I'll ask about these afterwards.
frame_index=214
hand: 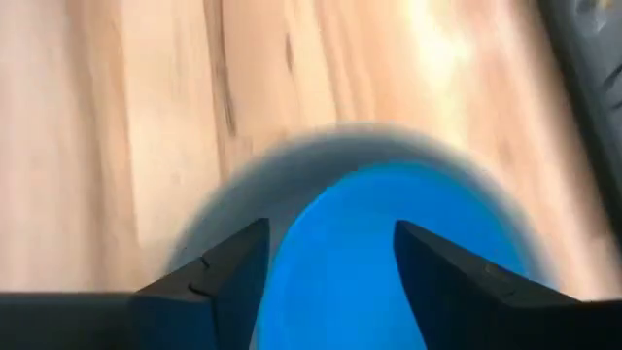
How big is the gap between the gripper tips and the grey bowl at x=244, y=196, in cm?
7.7 cm.

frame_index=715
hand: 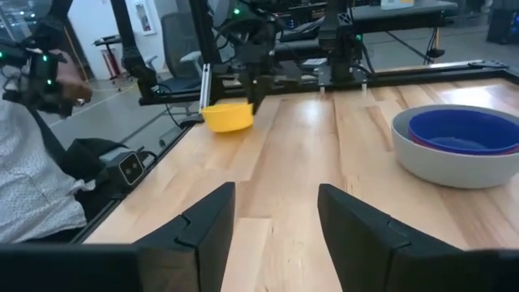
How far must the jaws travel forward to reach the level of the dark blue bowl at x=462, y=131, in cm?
26.8 cm.

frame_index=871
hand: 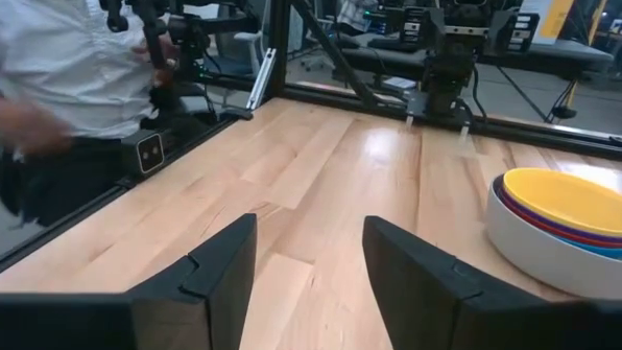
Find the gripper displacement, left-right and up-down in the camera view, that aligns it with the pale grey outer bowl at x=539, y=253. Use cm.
22.4 cm right, 12.8 cm down.

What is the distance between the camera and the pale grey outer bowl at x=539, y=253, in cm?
31.2 cm.

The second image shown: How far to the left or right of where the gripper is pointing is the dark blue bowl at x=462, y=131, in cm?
28.6 cm right.

